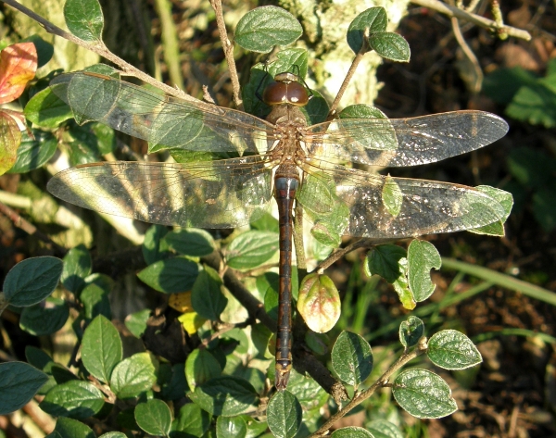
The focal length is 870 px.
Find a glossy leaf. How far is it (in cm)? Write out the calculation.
Position in the image: (267, 29)
Opposite edges: (234, 34), (300, 25)
Size in the image = √((300 − 234)² + (34 − 25)²) = 67 px
Real size ≈ 1.3 cm
Distance = focal length × real size ÷ size in the image = 870 × 1.3 ÷ 67 = 16.9 cm
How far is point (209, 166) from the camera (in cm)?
20.1
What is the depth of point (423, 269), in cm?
16.8
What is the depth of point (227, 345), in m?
0.204
